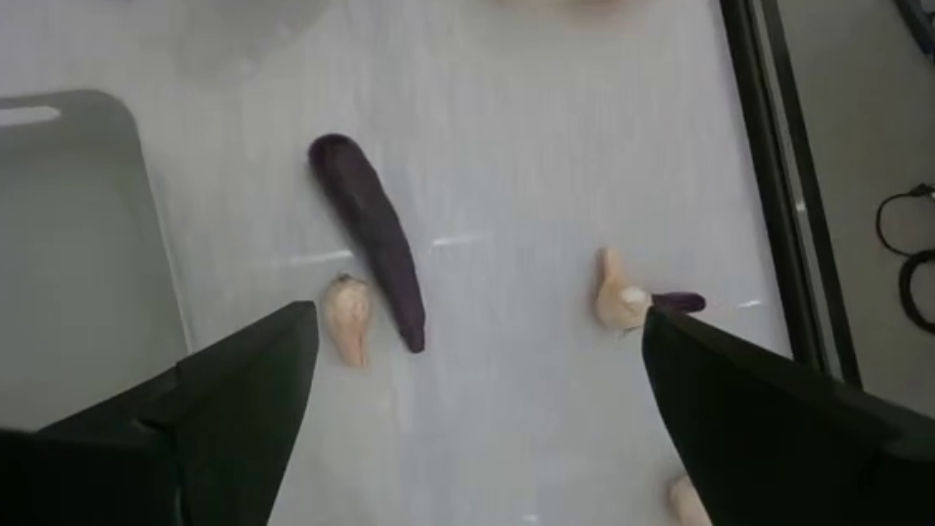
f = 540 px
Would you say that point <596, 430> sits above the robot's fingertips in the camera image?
Nope.
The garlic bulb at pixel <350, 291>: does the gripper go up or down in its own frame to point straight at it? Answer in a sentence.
The gripper should go down.
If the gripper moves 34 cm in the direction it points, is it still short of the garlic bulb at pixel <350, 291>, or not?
nope
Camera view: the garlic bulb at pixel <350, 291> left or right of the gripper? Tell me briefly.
Left, judging by the image.
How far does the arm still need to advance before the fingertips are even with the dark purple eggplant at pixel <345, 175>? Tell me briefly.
Looks like 26.0 cm.
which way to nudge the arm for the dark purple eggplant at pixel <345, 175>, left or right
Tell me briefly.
Left, that's it.
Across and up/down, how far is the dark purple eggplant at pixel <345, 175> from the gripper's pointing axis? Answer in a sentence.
Go 7.2 cm left and 3.7 cm down.
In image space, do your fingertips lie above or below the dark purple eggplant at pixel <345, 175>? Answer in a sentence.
In the image, the fingertips are below the dark purple eggplant at pixel <345, 175>.
